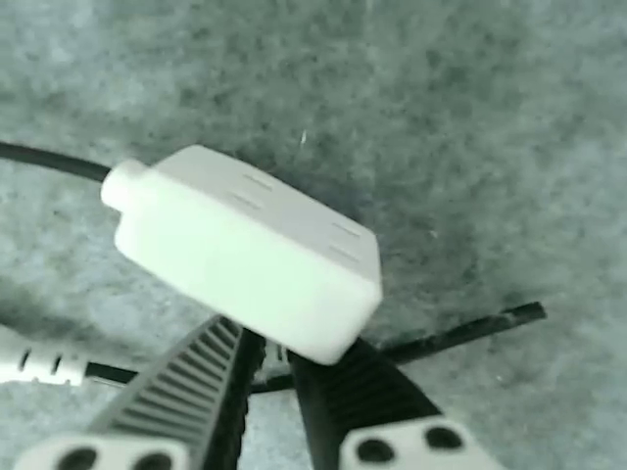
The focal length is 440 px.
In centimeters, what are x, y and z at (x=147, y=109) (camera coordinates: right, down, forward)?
(-3.9, -3.0, 11.0)

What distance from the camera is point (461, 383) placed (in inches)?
6.06

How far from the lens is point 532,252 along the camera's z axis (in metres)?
0.13

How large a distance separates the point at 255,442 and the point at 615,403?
130 millimetres

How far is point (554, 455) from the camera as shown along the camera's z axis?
0.17m

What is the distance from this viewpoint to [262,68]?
0.346 ft

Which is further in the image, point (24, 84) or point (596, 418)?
point (596, 418)

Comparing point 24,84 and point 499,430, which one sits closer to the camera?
point 24,84

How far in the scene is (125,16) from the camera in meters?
0.10

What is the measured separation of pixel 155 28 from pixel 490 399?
155mm

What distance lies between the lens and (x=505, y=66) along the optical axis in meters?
0.10

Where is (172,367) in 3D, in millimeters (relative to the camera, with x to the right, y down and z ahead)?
(-28, 29, 94)

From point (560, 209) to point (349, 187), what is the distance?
5.8 centimetres

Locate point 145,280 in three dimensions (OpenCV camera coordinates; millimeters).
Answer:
(-48, 15, 134)

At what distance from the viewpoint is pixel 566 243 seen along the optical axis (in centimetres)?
12.8

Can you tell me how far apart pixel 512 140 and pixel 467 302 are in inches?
2.04

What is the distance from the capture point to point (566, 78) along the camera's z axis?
10.6 centimetres

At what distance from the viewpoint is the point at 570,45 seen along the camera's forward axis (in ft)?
0.34

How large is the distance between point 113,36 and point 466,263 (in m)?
0.11

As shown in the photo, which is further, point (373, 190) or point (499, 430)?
point (499, 430)

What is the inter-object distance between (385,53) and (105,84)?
0.220ft
